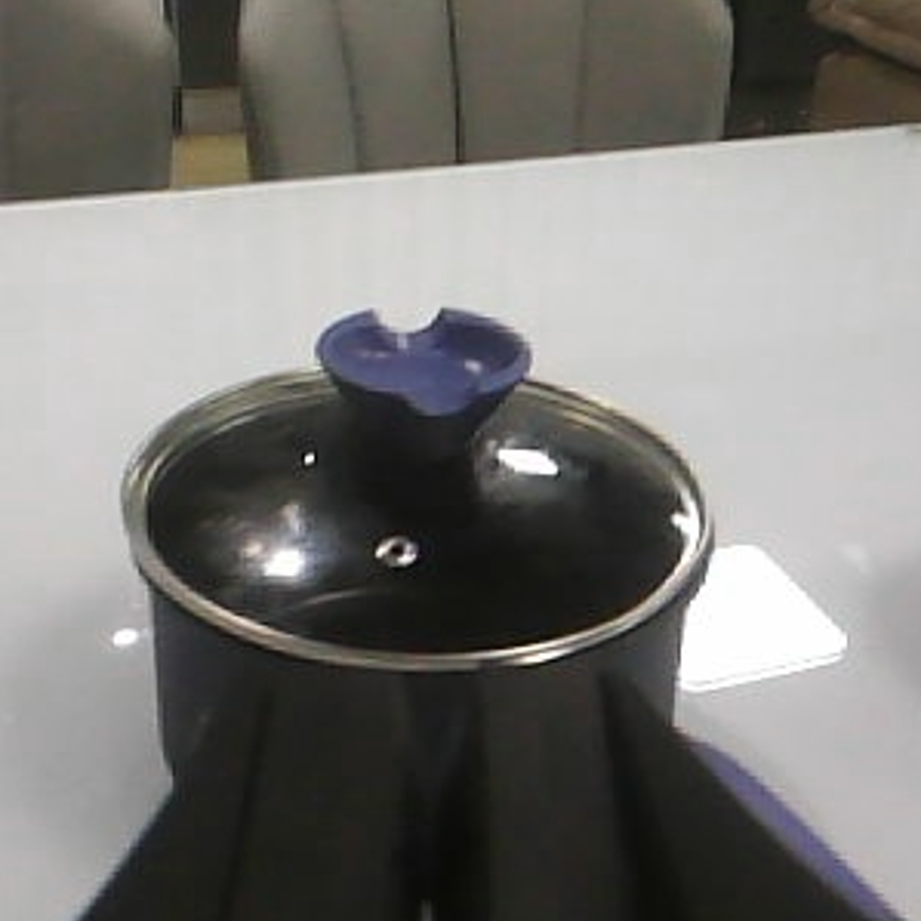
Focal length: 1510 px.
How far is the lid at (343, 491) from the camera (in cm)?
44.3
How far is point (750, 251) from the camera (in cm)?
87.9
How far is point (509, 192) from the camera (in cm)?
95.1
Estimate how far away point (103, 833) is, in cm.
43.6
